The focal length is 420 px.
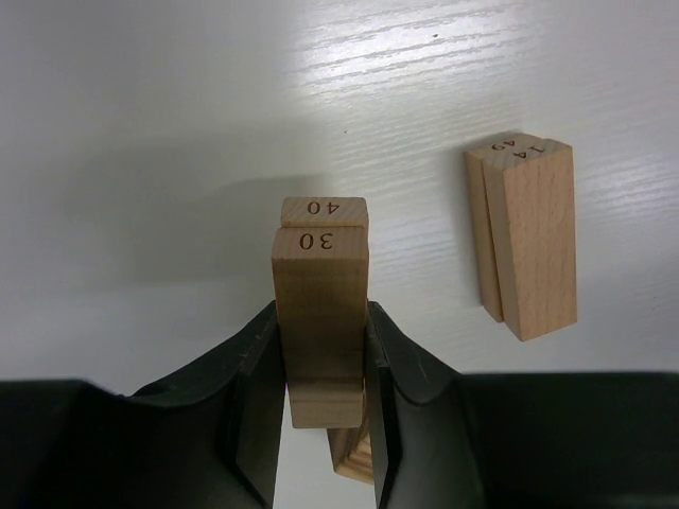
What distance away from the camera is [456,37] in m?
0.136

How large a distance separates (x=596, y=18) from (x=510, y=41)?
3.1cm

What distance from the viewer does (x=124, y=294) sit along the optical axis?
0.506 feet

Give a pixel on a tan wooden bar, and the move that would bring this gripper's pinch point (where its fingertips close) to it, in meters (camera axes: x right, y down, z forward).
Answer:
(318, 281), offset (0.000, -0.012, -0.041)

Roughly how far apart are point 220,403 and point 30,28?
120 mm

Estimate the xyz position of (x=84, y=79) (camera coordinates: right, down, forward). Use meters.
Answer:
(-0.077, -0.052, 0.122)

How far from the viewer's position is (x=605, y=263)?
0.191 metres

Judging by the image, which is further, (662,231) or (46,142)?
(662,231)

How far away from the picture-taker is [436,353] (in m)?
0.197

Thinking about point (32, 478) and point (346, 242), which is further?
point (346, 242)

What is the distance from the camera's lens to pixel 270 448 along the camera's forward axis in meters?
0.104

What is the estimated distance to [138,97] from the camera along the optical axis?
12.6 centimetres

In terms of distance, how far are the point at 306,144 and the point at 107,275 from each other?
86 mm

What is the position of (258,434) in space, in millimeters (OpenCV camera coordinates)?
(-18, 39, 90)

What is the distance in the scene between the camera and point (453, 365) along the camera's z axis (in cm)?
20.3

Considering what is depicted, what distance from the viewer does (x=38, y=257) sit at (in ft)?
0.467

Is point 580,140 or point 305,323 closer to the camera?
point 305,323

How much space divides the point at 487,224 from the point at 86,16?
143 millimetres
